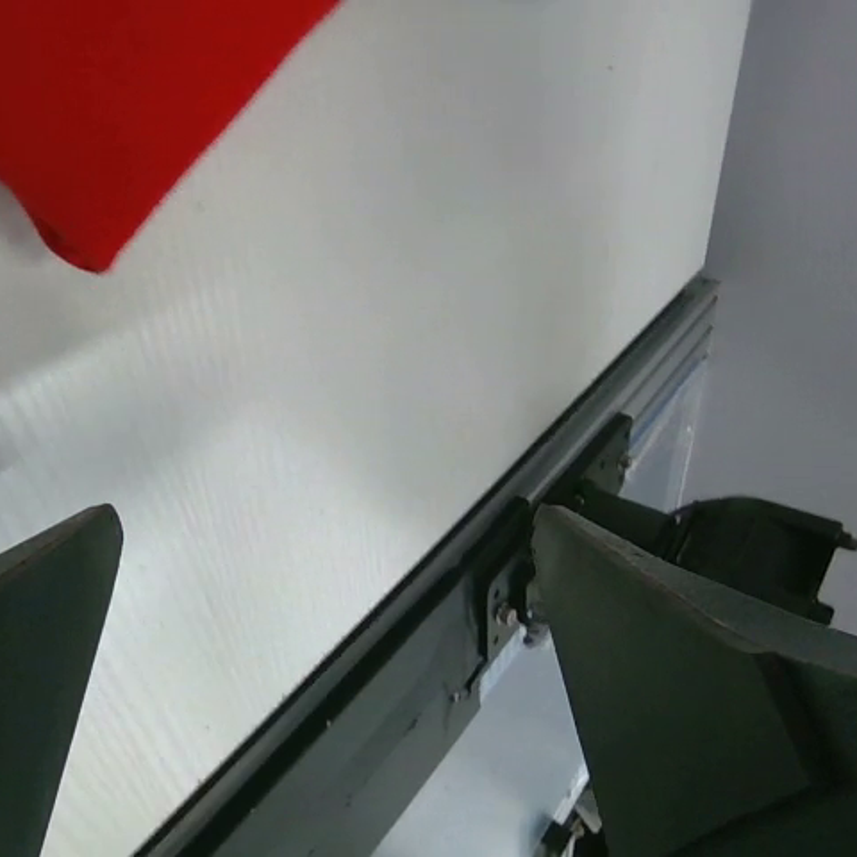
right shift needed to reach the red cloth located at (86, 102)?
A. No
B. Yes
A. No
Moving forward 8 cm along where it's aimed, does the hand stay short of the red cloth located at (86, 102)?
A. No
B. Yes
A. No
